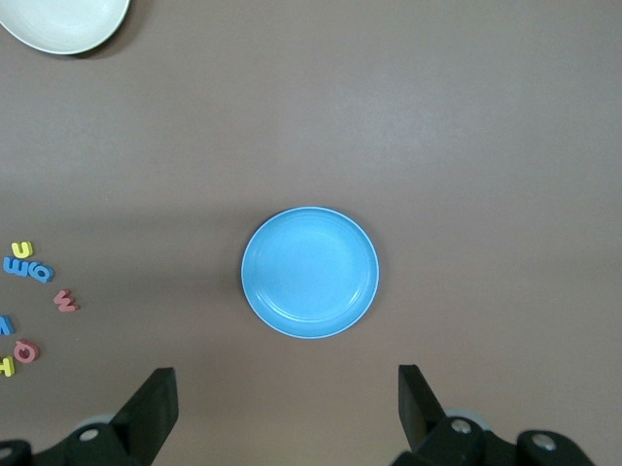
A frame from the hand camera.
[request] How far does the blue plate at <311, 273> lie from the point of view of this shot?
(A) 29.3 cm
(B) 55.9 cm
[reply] B
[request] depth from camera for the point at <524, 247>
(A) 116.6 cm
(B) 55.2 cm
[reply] B
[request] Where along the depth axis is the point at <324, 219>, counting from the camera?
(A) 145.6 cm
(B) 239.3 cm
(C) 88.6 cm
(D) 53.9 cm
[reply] D
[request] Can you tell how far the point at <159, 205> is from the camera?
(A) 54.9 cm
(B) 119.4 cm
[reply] A
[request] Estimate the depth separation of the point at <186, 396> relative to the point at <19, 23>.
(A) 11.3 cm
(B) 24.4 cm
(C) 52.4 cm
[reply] A
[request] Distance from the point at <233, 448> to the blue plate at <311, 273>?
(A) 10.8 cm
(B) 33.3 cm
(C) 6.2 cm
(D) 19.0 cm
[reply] B
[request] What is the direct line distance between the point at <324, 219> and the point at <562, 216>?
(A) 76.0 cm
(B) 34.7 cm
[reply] B
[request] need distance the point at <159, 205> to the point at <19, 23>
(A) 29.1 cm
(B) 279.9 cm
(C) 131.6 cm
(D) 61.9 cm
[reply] A
